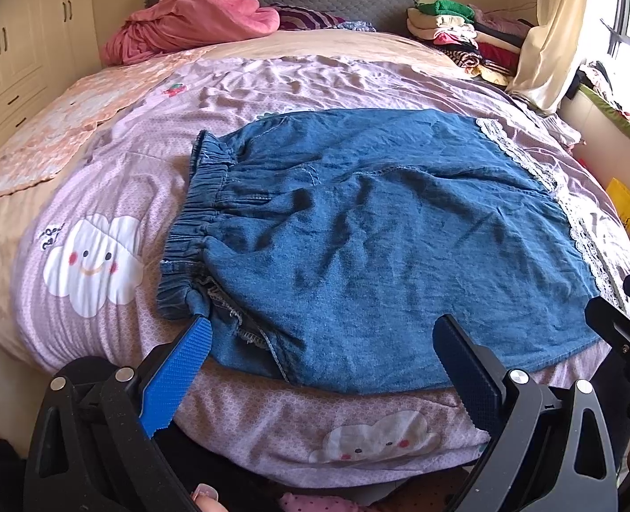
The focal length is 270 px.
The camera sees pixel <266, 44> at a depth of 81.8 cm.
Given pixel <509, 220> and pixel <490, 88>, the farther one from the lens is pixel <490, 88>.
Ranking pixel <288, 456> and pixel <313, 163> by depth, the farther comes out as pixel <313, 163>.
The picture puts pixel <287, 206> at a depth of 21.2 cm.
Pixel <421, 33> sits 128.8 cm from the camera.
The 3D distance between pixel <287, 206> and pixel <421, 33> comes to 195.6 cm.
